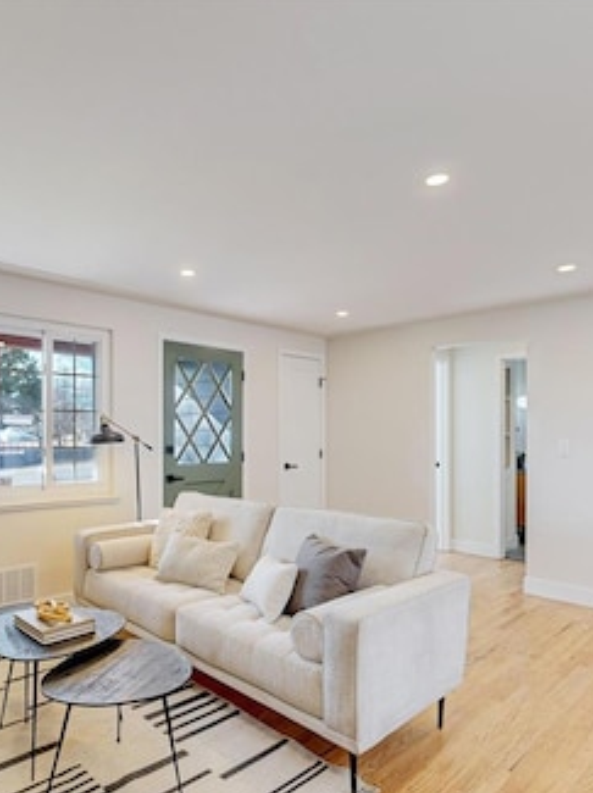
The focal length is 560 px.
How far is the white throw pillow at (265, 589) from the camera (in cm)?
263.6
